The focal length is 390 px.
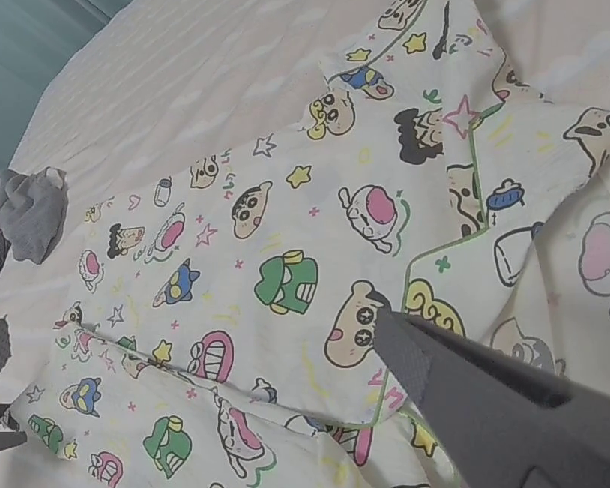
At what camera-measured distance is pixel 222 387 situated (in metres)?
0.273

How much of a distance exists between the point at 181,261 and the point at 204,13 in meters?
0.488

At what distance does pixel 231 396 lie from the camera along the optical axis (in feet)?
0.873

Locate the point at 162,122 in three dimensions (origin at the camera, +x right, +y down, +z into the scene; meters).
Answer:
(-0.195, -0.165, 0.496)

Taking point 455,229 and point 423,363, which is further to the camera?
point 455,229

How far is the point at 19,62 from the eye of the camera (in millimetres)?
1401

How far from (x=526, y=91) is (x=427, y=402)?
20.2 centimetres

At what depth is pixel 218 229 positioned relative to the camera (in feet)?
1.147

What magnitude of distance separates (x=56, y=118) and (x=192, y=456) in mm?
1068

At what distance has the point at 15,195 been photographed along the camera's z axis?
1.991 ft

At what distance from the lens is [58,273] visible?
50.3 cm

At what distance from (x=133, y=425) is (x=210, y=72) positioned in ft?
1.383

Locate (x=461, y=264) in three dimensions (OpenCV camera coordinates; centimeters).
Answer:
(7.7, 1.2, 20.0)

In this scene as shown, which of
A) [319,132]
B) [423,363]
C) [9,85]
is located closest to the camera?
[423,363]

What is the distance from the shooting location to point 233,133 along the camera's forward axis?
391 millimetres

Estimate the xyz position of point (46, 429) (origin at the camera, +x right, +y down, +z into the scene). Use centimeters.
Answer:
(-24.6, 21.1, 34.2)

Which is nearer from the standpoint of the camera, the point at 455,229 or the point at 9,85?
the point at 455,229

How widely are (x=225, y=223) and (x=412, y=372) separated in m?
0.275

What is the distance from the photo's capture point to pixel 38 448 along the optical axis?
0.360m

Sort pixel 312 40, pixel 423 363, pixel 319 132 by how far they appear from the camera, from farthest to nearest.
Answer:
1. pixel 312 40
2. pixel 319 132
3. pixel 423 363

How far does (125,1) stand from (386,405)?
1.707 m

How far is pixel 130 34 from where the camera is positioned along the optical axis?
0.854 m

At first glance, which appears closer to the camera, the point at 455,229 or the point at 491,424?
the point at 491,424
